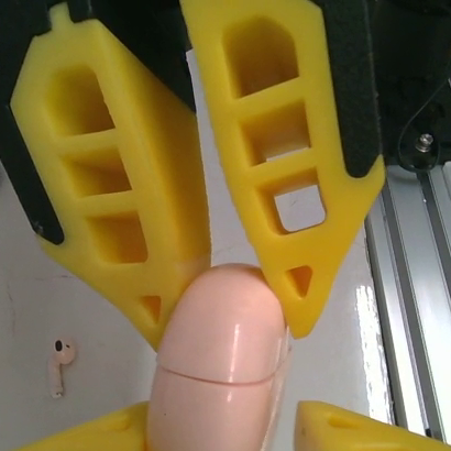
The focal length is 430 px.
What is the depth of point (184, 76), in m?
0.115
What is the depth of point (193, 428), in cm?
7.2
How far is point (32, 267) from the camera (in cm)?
27.7
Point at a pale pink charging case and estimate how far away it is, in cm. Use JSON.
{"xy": [221, 358], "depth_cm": 7.3}
